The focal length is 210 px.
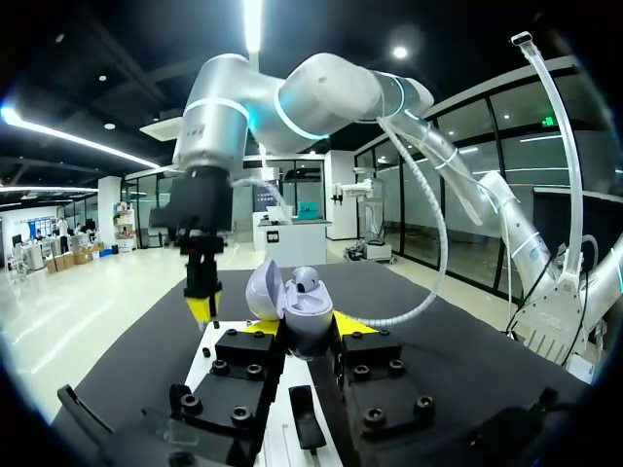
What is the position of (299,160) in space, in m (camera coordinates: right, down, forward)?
(-0.386, -1.912, 4.843)

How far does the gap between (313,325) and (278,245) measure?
2436mm

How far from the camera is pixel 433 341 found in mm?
251

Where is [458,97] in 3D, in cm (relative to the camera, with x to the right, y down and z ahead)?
(211.2, -205.5, 193.1)

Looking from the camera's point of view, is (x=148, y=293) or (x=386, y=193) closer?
(x=148, y=293)

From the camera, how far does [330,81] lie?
190mm

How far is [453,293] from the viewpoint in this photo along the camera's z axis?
1751 mm

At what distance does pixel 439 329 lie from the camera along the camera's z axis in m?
0.280

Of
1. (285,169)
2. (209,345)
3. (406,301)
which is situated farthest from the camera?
(285,169)

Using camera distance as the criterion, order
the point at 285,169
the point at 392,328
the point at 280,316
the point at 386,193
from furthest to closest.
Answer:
the point at 285,169
the point at 386,193
the point at 392,328
the point at 280,316

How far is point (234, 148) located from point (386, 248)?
3.017 metres

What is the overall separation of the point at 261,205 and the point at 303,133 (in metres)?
4.212

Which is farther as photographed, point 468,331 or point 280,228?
point 280,228

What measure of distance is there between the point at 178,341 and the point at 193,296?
0.152m

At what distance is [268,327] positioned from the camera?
0.302ft

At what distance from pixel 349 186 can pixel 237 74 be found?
10.083 ft

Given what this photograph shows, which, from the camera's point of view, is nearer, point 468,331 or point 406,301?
point 468,331

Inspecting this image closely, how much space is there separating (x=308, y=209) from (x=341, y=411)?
2.980 metres

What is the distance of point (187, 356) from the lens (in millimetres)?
221

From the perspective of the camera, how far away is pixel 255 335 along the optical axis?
80 millimetres

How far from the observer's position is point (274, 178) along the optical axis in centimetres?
459.0

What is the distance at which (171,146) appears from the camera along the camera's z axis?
11.655 ft

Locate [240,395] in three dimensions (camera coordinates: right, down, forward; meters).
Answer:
(-0.024, 0.052, 0.049)
